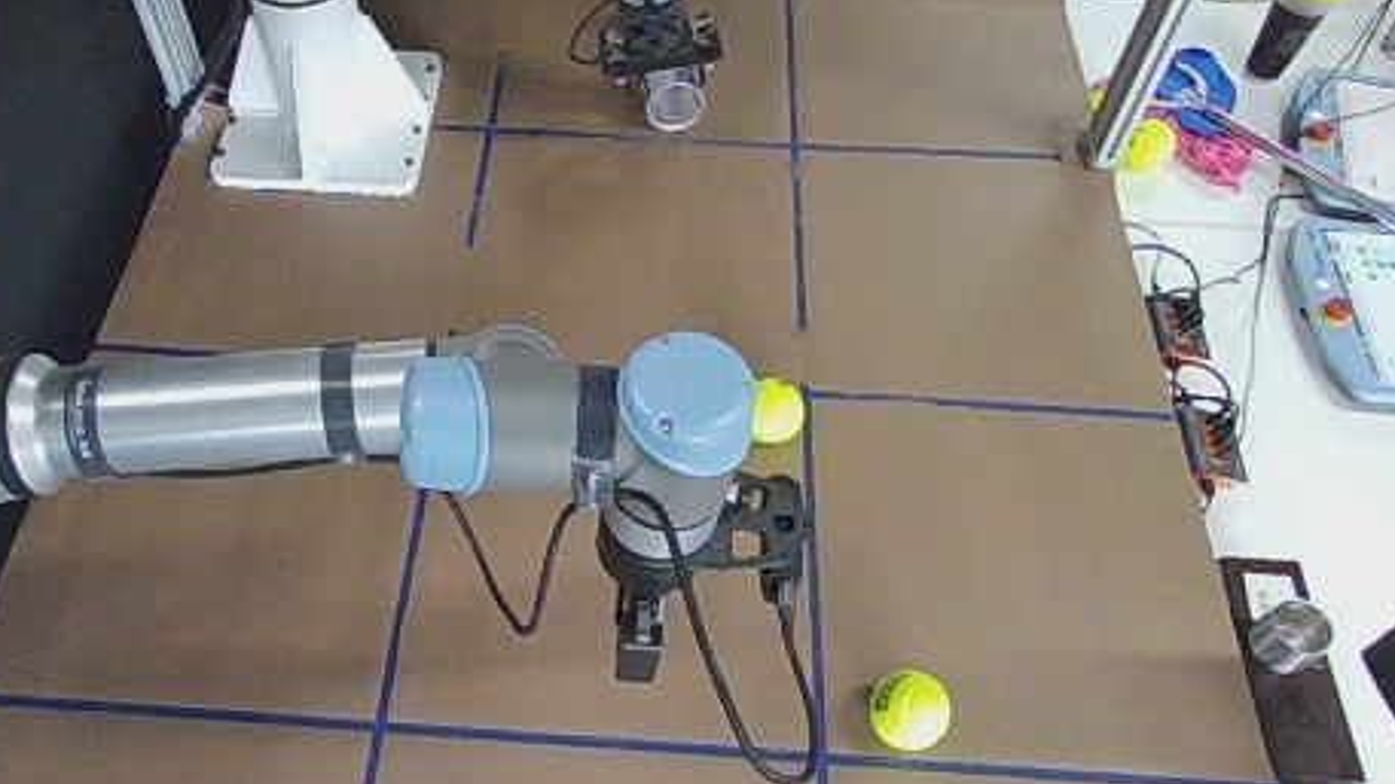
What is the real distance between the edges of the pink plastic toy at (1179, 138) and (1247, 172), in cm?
10.4
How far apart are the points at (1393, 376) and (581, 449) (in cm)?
120.9
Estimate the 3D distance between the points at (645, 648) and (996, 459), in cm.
59.5
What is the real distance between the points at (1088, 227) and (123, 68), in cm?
124.8
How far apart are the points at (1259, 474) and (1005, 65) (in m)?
0.642
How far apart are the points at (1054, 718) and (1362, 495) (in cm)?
55.0
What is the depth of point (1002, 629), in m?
1.075
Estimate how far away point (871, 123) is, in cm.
148.7
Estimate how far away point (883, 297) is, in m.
1.313
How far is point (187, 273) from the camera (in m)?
1.336
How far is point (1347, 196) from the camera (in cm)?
150.7
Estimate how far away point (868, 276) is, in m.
1.336
